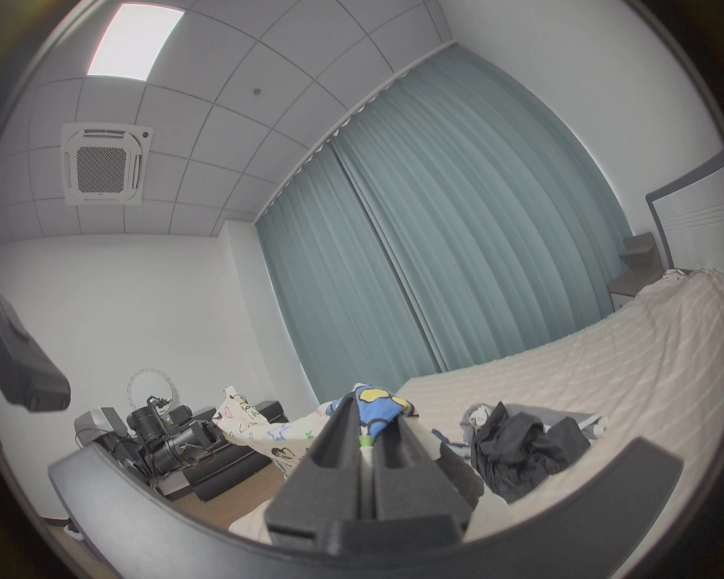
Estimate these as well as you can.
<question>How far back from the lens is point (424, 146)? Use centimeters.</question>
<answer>Roughly 132.5 centimeters from the viewpoint.</answer>
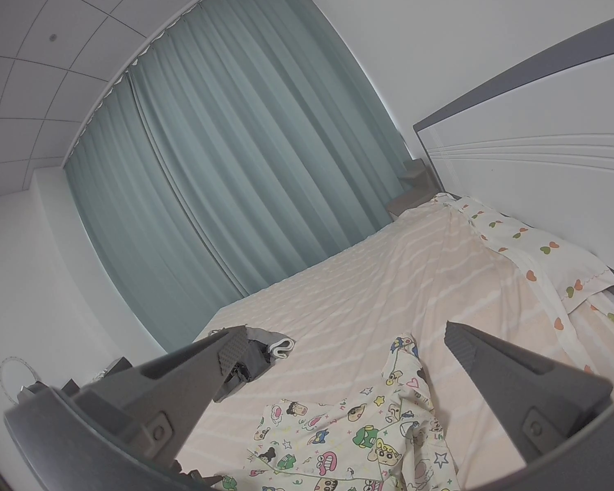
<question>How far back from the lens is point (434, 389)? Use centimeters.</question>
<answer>Roughly 30.2 centimeters from the viewpoint.</answer>
